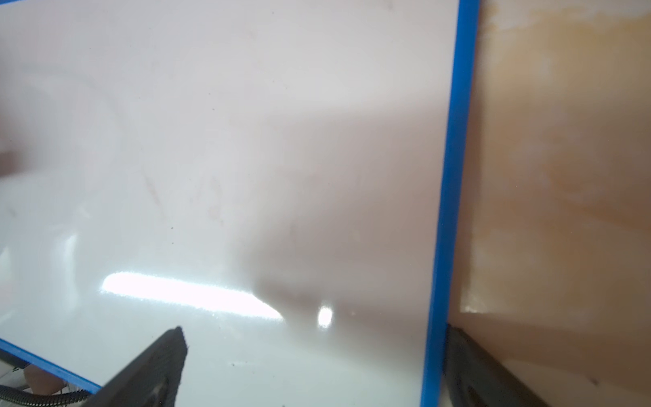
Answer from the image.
What distance separates point [145, 274] from the camera in cm? Answer: 13.8 centimeters from the camera.
For my depth test, please say which of point [516, 240] and point [3, 82] is the farther object. Answer: It's point [3, 82].
Tell me the distance from the viewpoint to point [293, 322]. I need it in cm. Answer: Close to 12.4 centimeters.
How far off is point [516, 240] from point [145, 274] in cm? Answer: Roughly 16.3 centimeters in a straight line.
